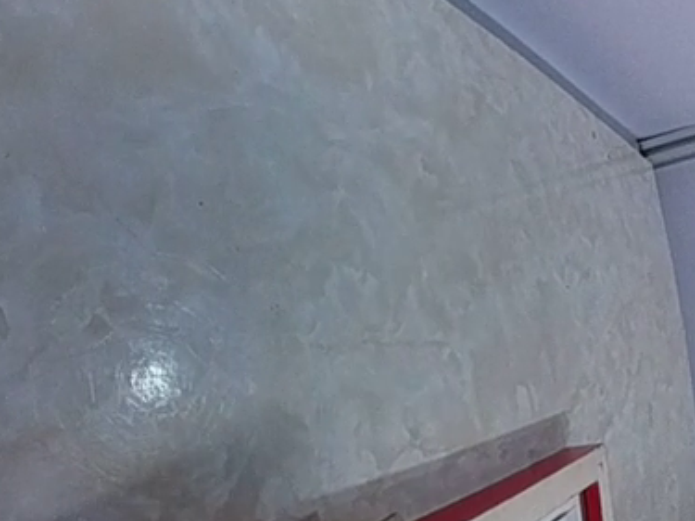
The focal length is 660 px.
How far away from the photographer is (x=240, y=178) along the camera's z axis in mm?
179

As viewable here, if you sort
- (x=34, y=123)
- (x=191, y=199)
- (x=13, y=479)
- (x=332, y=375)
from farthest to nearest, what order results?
(x=332, y=375)
(x=191, y=199)
(x=34, y=123)
(x=13, y=479)

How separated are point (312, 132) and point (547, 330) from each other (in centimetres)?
17.5

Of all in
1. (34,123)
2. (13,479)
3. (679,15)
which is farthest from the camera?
(679,15)

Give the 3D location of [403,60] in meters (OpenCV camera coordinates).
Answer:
(0.023, -0.083, 0.262)

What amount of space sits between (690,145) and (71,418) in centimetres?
69.0

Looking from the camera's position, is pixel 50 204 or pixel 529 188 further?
pixel 529 188

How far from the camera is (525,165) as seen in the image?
34.0 centimetres

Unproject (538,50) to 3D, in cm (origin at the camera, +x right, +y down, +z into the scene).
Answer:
(13.8, -15.3, 44.8)

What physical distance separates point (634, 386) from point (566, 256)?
0.13m

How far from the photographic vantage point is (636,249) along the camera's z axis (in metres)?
0.49

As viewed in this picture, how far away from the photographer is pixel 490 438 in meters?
0.25

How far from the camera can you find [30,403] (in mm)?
120

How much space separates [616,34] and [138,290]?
40.8 cm

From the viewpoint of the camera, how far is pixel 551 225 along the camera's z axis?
0.35 m

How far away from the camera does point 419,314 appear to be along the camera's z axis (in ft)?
0.76

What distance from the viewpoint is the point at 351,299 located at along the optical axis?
0.20 meters

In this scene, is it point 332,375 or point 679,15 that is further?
point 679,15

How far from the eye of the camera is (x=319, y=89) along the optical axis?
21.6 centimetres

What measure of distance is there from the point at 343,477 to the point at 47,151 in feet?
0.39

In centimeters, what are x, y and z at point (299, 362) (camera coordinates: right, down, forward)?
(-1.4, 2.8, 18.2)

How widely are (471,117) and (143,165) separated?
0.19 meters
